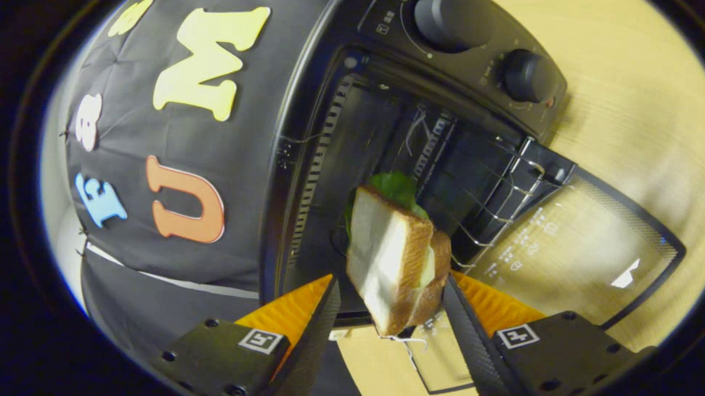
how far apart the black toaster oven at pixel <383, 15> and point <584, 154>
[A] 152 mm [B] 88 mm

A

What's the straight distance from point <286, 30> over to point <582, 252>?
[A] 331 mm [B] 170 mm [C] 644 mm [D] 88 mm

C

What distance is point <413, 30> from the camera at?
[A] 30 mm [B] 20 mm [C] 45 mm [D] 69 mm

D

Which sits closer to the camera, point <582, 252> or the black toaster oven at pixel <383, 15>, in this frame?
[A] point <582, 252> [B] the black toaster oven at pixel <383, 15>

B

